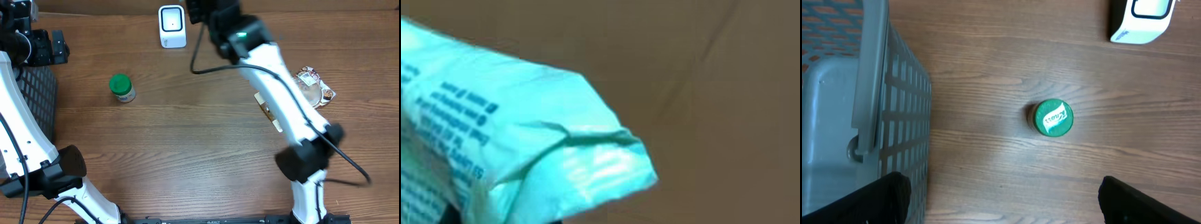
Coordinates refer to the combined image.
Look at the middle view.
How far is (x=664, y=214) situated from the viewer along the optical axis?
1.638ft

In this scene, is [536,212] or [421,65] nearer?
[536,212]

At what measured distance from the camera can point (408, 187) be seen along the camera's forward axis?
97 mm

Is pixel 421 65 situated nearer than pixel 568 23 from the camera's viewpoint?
Yes

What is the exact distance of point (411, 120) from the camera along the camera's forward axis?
84mm

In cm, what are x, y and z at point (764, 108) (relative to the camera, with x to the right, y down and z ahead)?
(11.9, -0.5, 36.1)

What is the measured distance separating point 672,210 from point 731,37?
234 millimetres

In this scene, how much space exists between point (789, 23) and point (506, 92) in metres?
0.262

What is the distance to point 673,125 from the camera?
39.1 centimetres

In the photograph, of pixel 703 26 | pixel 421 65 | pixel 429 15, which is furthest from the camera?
pixel 429 15

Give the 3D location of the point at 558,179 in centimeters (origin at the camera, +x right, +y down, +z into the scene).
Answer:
(-0.7, 1.0, 7.1)

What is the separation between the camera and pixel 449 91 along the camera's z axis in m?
0.083

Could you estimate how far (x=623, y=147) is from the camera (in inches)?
3.09

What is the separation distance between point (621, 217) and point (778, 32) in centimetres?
27.8

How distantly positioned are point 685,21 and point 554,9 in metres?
0.088

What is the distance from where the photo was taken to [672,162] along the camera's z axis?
1.410 feet

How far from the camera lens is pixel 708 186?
449 mm
